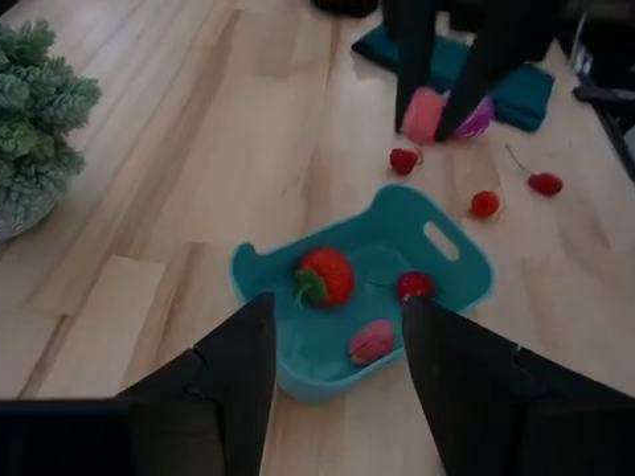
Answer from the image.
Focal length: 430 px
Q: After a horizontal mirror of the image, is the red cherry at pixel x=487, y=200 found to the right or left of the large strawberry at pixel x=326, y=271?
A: Left.
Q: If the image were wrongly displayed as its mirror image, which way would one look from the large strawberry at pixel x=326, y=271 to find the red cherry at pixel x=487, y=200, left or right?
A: Left.
